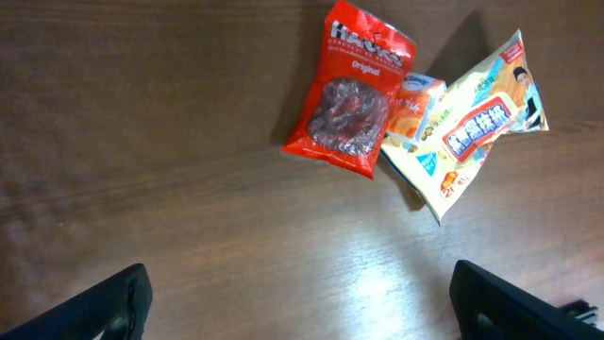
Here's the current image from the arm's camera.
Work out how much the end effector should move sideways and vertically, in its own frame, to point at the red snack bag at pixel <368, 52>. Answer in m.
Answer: Right: 0.068 m, up: 0.043 m
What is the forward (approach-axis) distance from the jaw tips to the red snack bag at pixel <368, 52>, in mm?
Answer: Roughly 265 mm
